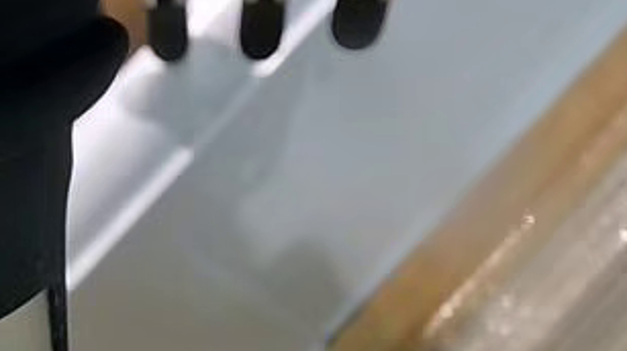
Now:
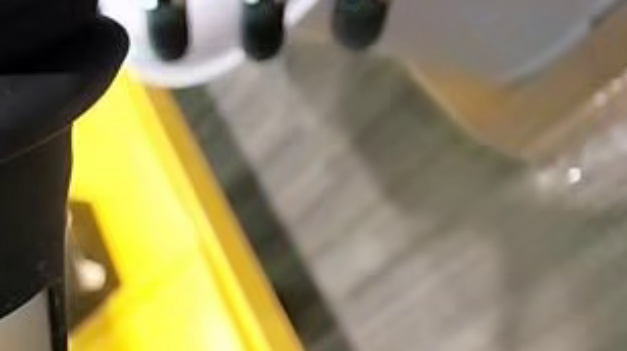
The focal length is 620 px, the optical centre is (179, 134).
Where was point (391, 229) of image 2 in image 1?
out of view
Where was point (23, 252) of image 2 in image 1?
on the gripper
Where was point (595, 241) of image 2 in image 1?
out of view
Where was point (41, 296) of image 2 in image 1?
on the gripper
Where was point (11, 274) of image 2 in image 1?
on the gripper
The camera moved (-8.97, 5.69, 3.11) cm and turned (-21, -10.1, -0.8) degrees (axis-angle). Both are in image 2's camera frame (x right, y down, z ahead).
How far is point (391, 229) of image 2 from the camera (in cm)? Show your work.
Same point in image 1: out of view, so can't triangulate
Estimated depth ≈ 64.7 cm
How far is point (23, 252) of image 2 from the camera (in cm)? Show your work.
Same point in image 1: it moves with the camera, so can't triangulate
Estimated depth ≈ 7.0 cm
